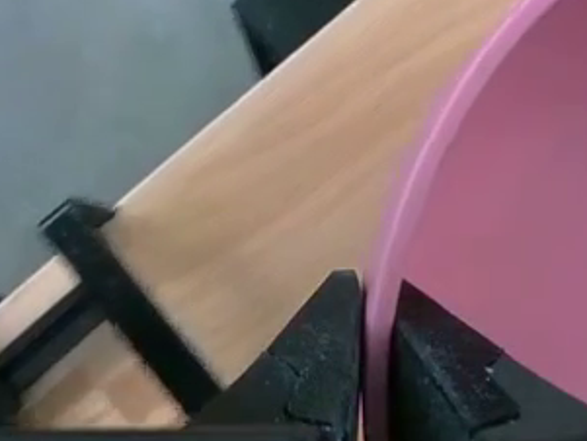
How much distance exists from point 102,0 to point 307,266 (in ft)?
3.278

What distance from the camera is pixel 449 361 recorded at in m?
0.072

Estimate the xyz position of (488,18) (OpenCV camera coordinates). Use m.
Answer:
(0.103, -0.107, 0.326)

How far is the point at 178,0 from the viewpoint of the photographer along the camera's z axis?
44.95 inches

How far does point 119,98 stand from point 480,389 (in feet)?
3.794

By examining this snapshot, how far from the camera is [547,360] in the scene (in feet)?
0.427

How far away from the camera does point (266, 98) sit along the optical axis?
336 mm

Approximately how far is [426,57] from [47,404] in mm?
270

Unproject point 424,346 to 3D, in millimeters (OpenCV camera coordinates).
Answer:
(16, 15, 77)

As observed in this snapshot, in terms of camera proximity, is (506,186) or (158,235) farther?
(158,235)

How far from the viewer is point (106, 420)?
33.5cm

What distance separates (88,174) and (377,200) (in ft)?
3.024

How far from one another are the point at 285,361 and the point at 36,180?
46.68 inches

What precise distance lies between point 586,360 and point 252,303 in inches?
8.48

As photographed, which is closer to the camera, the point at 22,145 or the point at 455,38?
the point at 455,38

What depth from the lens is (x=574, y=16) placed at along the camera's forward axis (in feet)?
0.345

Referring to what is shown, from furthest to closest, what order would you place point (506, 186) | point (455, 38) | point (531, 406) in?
point (455, 38)
point (506, 186)
point (531, 406)

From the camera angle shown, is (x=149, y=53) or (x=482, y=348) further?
(x=149, y=53)

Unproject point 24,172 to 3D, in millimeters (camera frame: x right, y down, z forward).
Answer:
(-492, -88, 1160)

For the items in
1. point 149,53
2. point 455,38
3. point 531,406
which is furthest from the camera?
point 149,53

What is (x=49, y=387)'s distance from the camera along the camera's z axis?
33.9 centimetres

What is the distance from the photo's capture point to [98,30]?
115.5 centimetres

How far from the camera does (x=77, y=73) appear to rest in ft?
3.795
